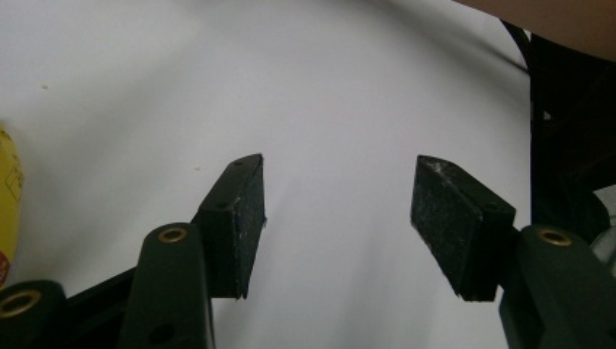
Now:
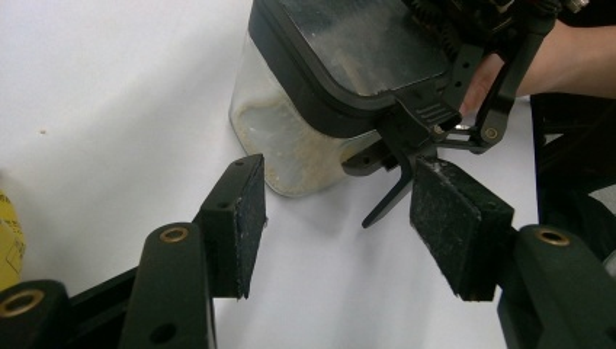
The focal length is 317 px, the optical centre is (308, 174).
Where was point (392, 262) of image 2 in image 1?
[378, 228]
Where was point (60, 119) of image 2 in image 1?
[61, 76]
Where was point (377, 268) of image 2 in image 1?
[362, 233]
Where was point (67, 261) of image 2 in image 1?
[64, 205]
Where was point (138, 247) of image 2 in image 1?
[133, 198]
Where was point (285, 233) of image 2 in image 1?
[275, 194]
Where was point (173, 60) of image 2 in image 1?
[173, 29]
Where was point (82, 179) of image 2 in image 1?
[80, 132]
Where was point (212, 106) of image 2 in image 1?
[209, 74]
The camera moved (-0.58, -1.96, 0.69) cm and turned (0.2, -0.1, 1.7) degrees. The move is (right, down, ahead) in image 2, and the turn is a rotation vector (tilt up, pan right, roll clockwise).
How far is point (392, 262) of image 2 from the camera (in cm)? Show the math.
In image 1: (378, 228)
Lens distortion: small
With the camera's turn undone = (378, 228) rotated by (-0.2, 0.1, -1.7) degrees = (380, 227)
Shift in y = 227 - 262 = -35 px
Pixels from centre = 227 - 174 = 53 px
Depth = (focal length * move down - pixels from centre * move ahead) / shift = (317 * (-1.96) - 53 * 0.69) / (-35) = (-621.32 - 36.57) / (-35) = -657.89 / (-35) = 18.8 cm
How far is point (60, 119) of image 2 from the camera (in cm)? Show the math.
In image 1: (61, 76)
Lens distortion: small
With the camera's turn undone = (61, 76) rotated by (-0.2, 0.1, -1.7) degrees = (59, 85)
Shift in y = 85 - 119 = -34 px
Pixels from centre = 85 - 174 = -89 px
Depth = (focal length * move down - pixels from centre * move ahead) / shift = (317 * (-1.96) - (-89) * 0.69) / (-34) = (-621.32 - (-61.41)) / (-34) = -559.91 / (-34) = 16.5 cm
